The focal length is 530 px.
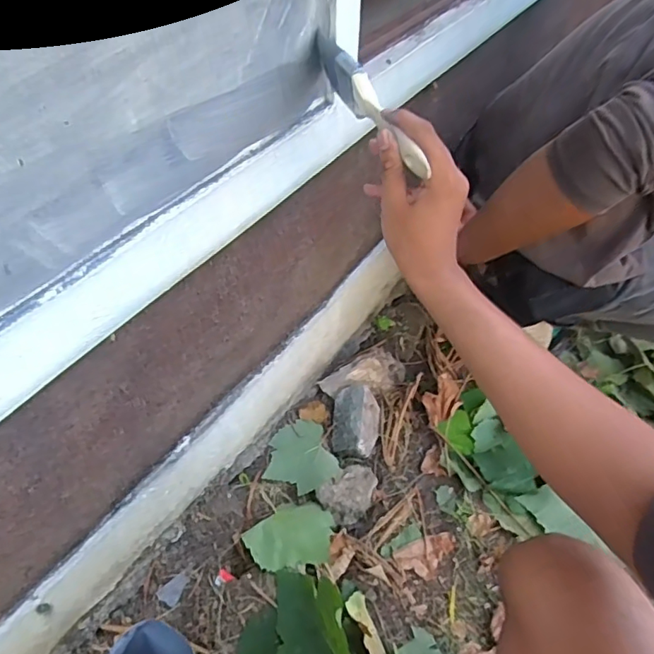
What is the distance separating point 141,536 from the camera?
748 millimetres

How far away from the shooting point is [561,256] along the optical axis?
789 millimetres

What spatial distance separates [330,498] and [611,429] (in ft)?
1.840

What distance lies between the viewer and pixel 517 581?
0.473 meters

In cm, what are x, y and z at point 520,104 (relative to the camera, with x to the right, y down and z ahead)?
(29.9, -34.3, 81.3)

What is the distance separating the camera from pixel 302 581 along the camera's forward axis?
826 millimetres

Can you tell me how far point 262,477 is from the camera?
0.924 m

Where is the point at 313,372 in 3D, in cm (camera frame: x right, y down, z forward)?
(-2.5, 8.7, 100.3)

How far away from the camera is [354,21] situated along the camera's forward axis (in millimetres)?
573

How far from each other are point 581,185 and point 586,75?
9.60 inches

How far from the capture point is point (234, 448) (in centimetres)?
86.2

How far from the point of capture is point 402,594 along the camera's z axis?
0.858m

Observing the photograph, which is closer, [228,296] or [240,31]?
[240,31]

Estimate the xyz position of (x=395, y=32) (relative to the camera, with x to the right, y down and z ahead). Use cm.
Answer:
(9.3, -40.0, 71.7)

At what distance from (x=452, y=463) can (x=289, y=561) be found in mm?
351

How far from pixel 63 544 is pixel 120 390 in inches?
8.83

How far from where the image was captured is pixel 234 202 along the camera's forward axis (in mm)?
554

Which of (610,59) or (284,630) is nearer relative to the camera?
(610,59)

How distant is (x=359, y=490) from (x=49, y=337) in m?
0.604

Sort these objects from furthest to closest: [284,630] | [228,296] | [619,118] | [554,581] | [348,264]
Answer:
[348,264], [284,630], [228,296], [619,118], [554,581]

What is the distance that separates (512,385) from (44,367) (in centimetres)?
40.1

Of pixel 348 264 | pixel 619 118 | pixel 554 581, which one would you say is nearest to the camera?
pixel 554 581

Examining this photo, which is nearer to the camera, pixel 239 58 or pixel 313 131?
pixel 239 58
